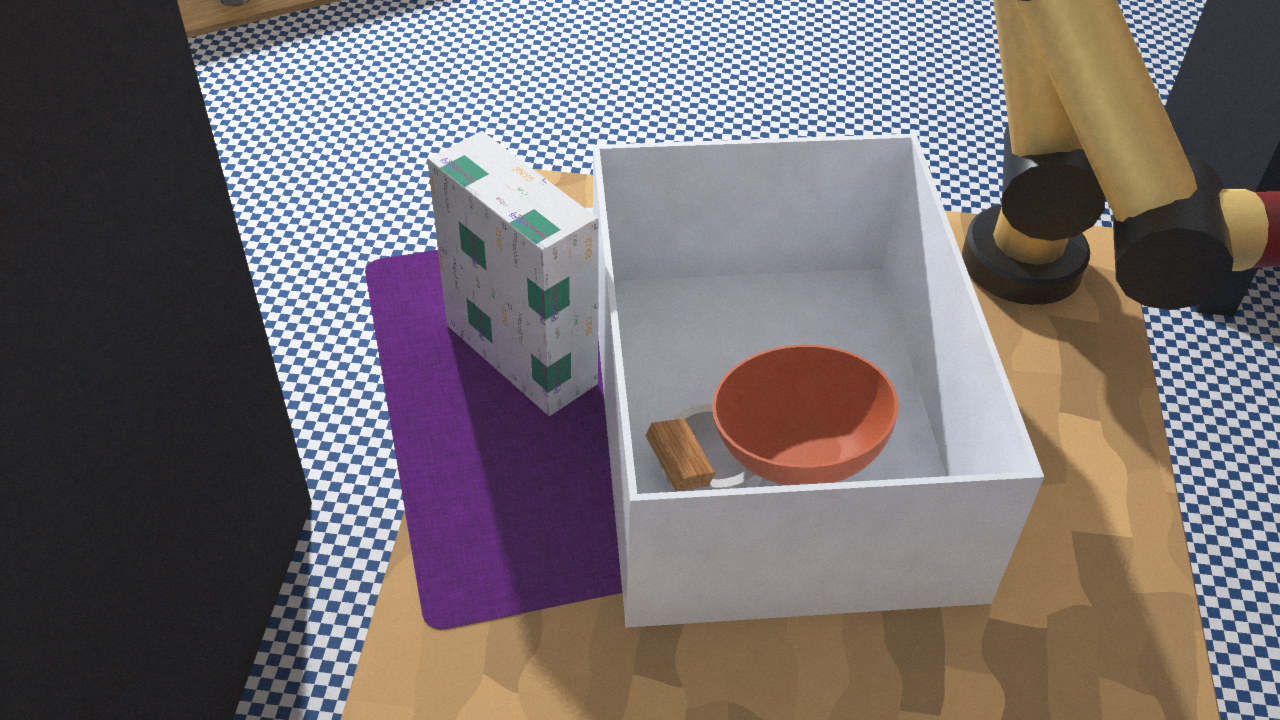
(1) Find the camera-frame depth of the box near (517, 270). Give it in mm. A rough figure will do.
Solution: 1088
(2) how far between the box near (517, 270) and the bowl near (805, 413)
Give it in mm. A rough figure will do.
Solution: 285
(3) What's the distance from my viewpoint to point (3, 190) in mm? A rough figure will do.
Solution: 1063
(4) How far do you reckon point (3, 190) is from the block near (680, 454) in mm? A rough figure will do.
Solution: 595
